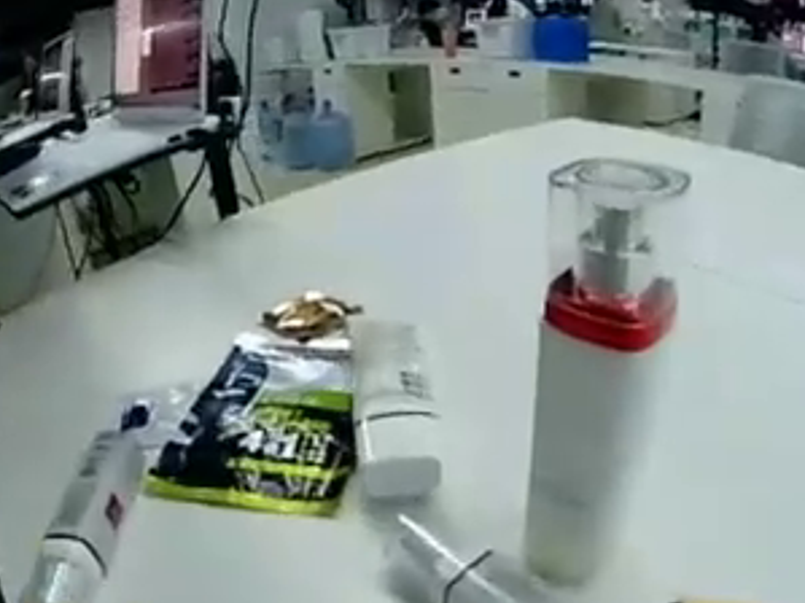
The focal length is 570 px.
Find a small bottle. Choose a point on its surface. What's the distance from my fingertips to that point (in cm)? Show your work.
Where the fingertips would meet: pixel (465, 597), depth ~ 12.8 cm
Small bottle: pixel (397, 415), depth ~ 28.3 cm
Forward = object depth - fingertip depth = 28.3 - 12.8 = 15.5 cm
Right of the fingertips ~ -2.2 cm
Down from the fingertips ~ -3.1 cm
Total distance = sqrt(forward**2 + right**2 + down**2) = sqrt(15.5**2 + (-2.2)**2 + (-3.1)**2) = 16.0 cm
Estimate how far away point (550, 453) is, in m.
0.196
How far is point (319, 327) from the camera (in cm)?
42.5
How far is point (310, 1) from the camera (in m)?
3.983
